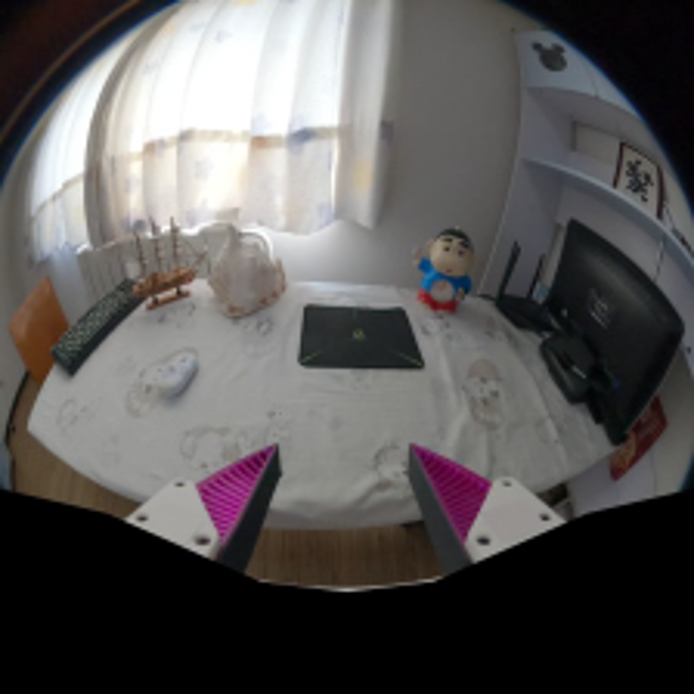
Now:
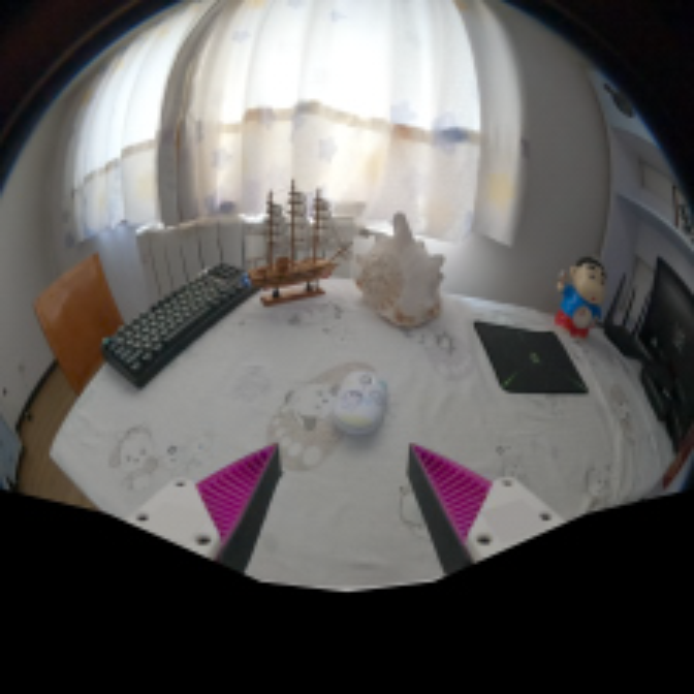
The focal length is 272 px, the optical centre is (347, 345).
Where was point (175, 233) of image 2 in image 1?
[102, 252]
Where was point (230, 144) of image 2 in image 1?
[138, 170]
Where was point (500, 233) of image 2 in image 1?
[363, 218]
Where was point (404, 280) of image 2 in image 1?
[231, 279]
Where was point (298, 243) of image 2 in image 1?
[163, 260]
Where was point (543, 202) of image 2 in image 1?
[418, 180]
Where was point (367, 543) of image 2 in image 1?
[158, 463]
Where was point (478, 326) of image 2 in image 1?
[307, 309]
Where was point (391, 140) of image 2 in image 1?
[250, 152]
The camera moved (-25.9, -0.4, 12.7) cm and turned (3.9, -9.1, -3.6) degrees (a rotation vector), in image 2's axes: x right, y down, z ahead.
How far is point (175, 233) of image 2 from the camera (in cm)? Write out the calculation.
In image 1: (102, 252)
Lens distortion: too large to triangulate
Depth by eye ≈ 72.8 cm
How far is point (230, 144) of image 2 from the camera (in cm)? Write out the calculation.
In image 1: (138, 170)
Lens distortion: too large to triangulate
Depth by eye ≈ 62.9 cm
